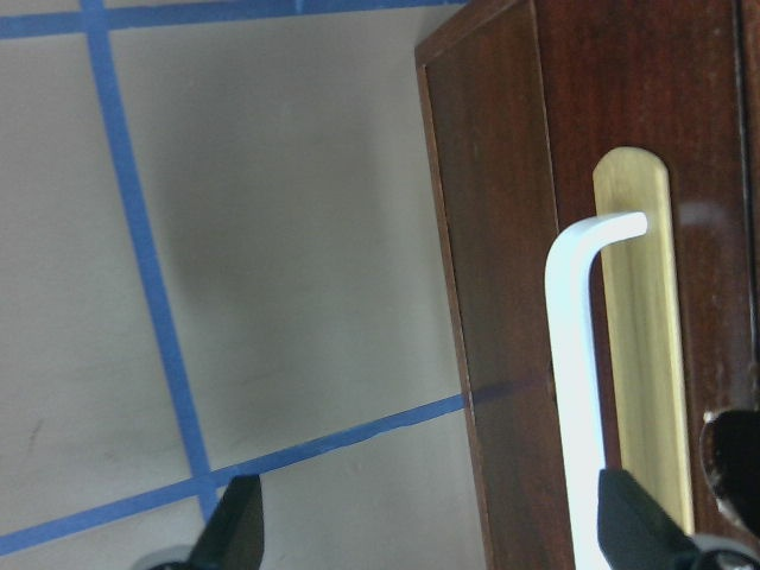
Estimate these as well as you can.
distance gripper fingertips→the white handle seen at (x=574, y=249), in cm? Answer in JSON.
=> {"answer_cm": 8.3}
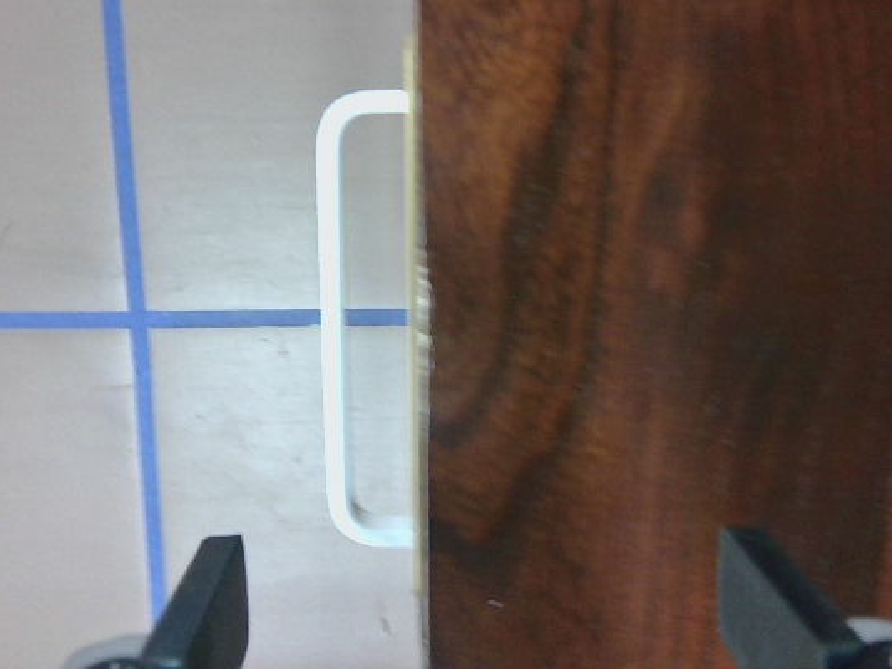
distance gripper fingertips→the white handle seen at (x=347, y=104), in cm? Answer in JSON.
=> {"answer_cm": 31.0}
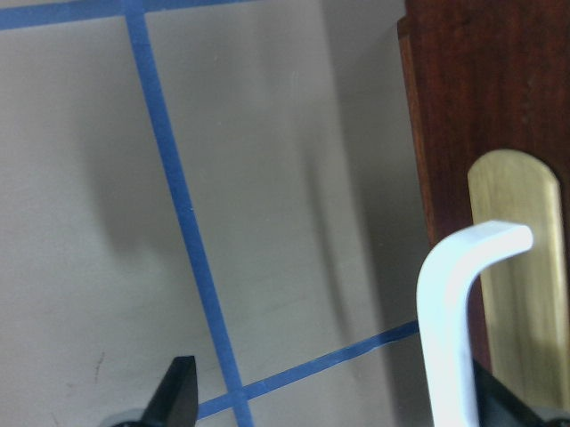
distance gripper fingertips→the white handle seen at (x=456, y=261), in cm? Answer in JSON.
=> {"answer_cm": 6.7}
